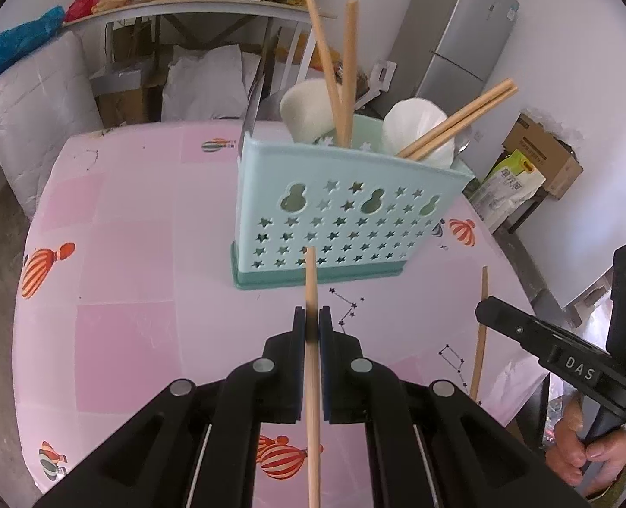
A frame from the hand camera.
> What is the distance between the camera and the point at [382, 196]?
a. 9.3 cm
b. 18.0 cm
b
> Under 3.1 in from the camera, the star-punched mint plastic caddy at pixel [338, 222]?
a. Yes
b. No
b
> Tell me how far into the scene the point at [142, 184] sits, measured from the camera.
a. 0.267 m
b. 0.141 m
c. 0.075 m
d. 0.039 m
a
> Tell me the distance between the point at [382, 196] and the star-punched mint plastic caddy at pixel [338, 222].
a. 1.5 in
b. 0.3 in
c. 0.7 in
a
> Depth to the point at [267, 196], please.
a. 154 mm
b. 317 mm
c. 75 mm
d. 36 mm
a
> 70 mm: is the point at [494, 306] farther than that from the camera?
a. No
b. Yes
b
